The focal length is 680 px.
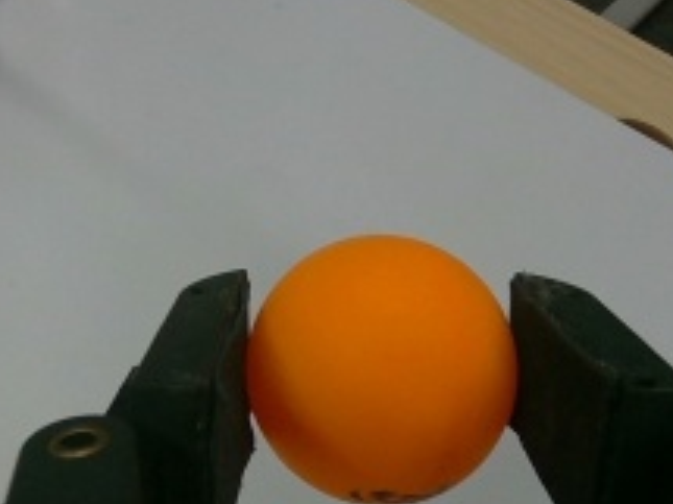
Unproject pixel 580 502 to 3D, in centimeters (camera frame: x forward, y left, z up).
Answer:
(7.6, -2.8, -2.8)

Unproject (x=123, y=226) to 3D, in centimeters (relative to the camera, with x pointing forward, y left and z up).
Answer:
(26.2, 8.2, 1.0)

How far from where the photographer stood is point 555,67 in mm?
370

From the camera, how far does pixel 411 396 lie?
0.265 feet

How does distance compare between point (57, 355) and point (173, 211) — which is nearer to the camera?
point (57, 355)

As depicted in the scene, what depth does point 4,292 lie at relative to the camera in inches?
9.51

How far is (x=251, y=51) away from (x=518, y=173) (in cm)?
13.5

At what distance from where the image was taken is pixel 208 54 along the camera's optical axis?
0.32 meters

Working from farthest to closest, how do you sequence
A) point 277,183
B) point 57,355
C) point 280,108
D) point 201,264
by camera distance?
1. point 280,108
2. point 277,183
3. point 201,264
4. point 57,355

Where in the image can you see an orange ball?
(386, 370)

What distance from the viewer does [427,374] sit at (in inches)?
3.20

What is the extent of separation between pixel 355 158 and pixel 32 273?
136 mm

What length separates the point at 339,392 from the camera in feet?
0.27

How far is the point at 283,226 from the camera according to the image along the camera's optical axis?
270 millimetres

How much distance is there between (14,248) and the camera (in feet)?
0.83

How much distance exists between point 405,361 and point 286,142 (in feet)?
0.73

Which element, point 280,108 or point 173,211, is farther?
point 280,108
